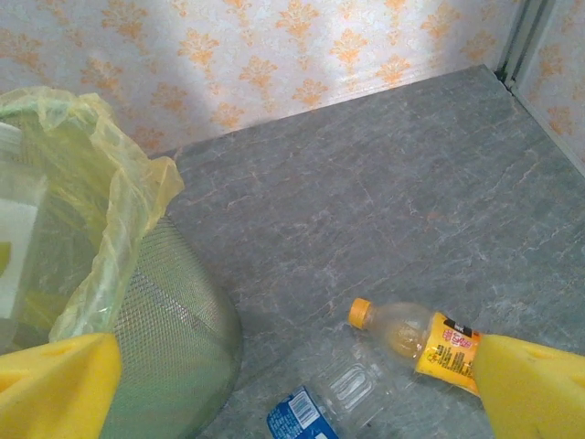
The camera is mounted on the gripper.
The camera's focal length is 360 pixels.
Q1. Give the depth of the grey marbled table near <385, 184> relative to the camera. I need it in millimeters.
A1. about 513 mm

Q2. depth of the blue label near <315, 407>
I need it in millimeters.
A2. about 324 mm

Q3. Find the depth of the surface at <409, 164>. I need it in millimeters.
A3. about 525 mm

